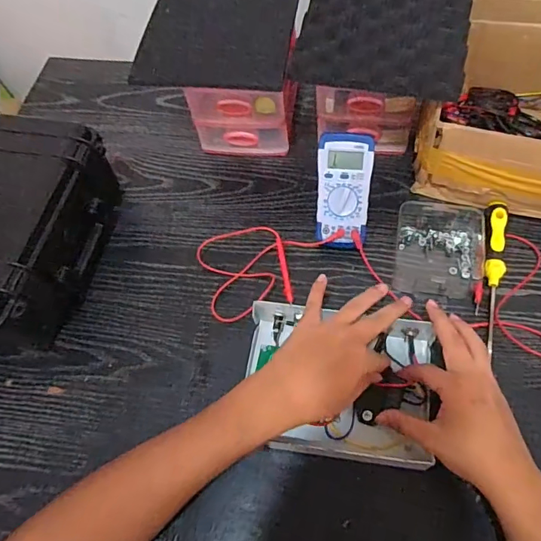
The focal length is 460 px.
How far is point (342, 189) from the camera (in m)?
0.554
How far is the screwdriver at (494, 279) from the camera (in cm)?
55.9
